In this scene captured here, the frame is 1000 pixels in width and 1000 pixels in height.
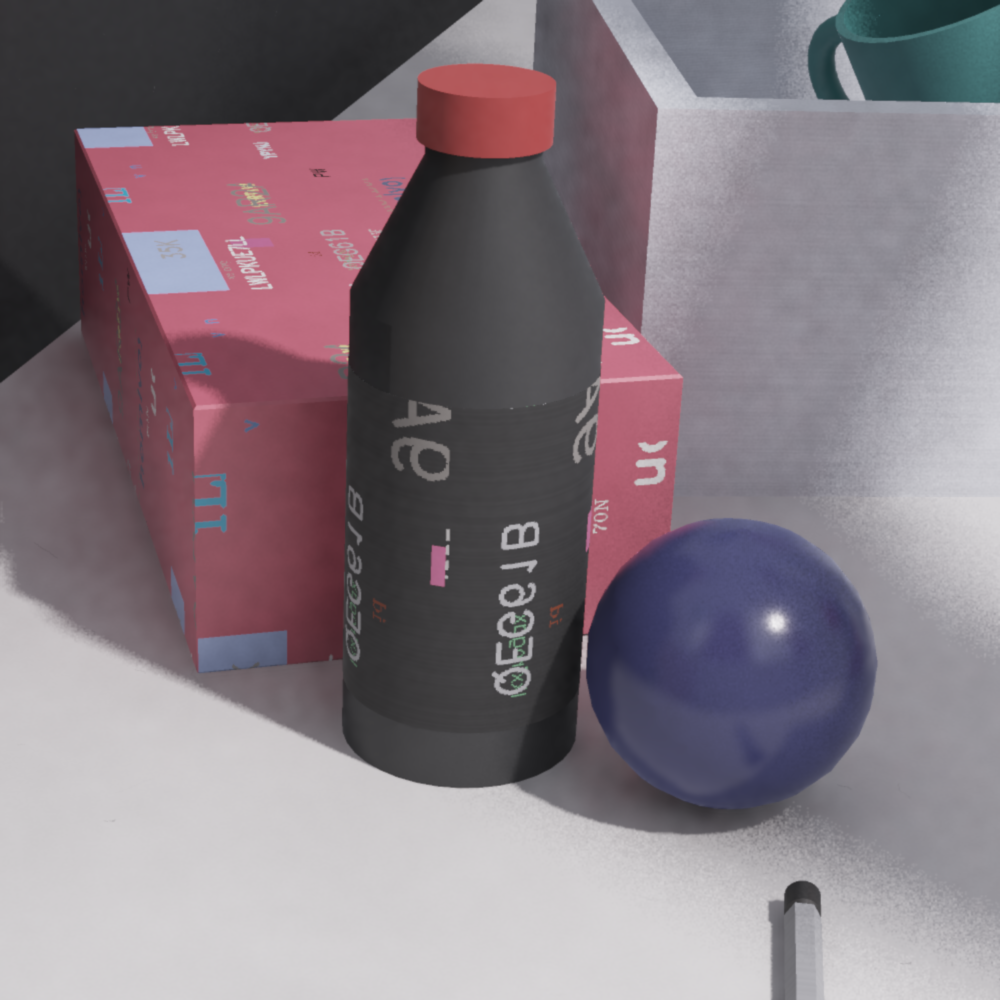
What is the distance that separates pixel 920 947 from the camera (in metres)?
0.477

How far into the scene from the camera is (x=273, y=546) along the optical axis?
0.561 meters

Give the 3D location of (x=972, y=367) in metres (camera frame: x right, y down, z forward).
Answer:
(0.142, -0.040, 0.676)

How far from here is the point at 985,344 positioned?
0.673m

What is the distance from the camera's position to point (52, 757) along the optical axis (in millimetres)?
531

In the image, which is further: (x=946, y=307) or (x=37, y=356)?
(x=37, y=356)

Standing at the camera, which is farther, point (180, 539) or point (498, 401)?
point (180, 539)

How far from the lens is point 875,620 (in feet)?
2.017

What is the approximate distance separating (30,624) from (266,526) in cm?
7.8

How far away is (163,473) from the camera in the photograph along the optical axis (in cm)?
60.3

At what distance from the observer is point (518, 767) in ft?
1.734

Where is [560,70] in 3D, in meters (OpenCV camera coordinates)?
(0.023, -0.161, 0.843)

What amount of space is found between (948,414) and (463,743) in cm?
23.0

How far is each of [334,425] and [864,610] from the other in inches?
5.41

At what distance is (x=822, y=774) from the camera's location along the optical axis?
19.96 inches

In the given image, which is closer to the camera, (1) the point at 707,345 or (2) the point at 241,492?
(2) the point at 241,492

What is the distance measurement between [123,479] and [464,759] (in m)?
0.198
